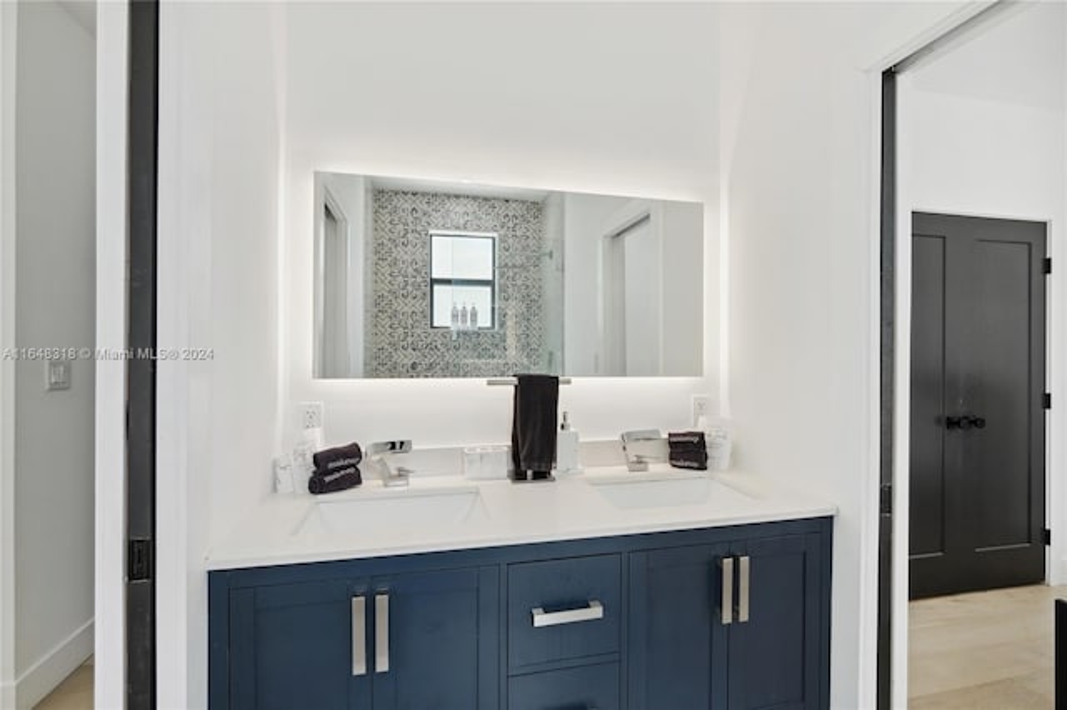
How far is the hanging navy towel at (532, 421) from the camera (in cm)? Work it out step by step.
Edges: (537, 374), (532, 479)
Real size ≈ 37.8 cm
Apparent size = √((537 − 532)² + (479 − 374)²) = 105 px
Focal length ≈ 530 px
Depth = focal length × real size ÷ apparent size = 530 × 37.8 ÷ 105 = 190.8 cm
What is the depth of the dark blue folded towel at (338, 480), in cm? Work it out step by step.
Edges: (308, 484), (361, 476)
Real size ≈ 17.4 cm
Apparent size = √((361 − 308)² + (484 − 476)²) = 54 px
Depth = focal length × real size ÷ apparent size = 530 × 17.4 ÷ 54 = 170.8 cm
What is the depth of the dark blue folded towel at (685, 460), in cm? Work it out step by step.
Edges: (668, 460), (707, 460)
Real size ≈ 14.9 cm
Apparent size = 707 − 668 = 39 px
Depth = focal length × real size ÷ apparent size = 530 × 14.9 ÷ 39 = 202.5 cm
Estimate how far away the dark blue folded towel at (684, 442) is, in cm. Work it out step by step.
Edges: (667, 442), (705, 440)
Real size ≈ 14.6 cm
Apparent size = √((705 − 667)² + (442 − 440)²) = 38 px
Depth = focal length × real size ÷ apparent size = 530 × 14.6 ÷ 38 = 203.6 cm
